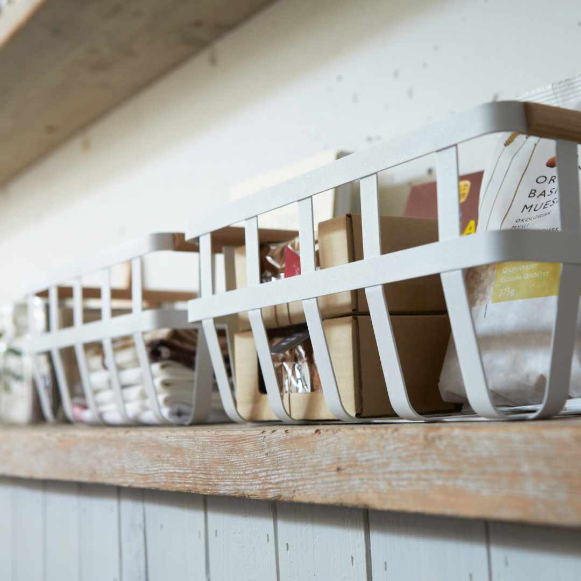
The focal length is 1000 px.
- Can you tell how far the steel storage basket located at x=114, y=327 is from the camera? Round it.
- The steel storage basket located at x=114, y=327 sits about 91 cm away.
- Checking: how far is pixel x=568, y=498 from my camera right now? Round it.
- That's 55 cm.
- From where the camera sits, does the kraft paper box located at x=354, y=370 lie nearer than the vertical basket bar located at x=459, y=287?
- nope
